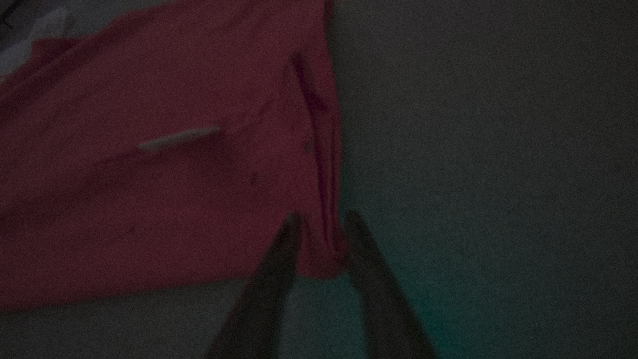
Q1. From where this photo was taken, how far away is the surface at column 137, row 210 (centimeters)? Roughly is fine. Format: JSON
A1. {"result_cm": 13}

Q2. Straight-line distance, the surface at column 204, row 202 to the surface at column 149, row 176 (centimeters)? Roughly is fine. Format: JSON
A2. {"result_cm": 4}

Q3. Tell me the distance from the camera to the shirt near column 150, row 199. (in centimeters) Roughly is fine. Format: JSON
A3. {"result_cm": 13}

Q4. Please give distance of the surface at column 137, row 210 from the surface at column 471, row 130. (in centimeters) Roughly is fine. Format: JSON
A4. {"result_cm": 18}

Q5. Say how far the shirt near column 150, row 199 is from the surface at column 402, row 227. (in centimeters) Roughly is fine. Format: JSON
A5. {"result_cm": 13}

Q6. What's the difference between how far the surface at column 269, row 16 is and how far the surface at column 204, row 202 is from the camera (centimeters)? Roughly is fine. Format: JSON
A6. {"result_cm": 4}

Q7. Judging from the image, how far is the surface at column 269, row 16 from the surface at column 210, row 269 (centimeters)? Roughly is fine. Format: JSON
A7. {"result_cm": 17}

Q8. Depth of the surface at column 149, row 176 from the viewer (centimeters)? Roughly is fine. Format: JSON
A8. {"result_cm": 13}

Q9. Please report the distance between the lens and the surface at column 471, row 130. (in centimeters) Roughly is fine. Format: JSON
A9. {"result_cm": 12}

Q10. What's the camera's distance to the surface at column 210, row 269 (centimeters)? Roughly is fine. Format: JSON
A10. {"result_cm": 11}

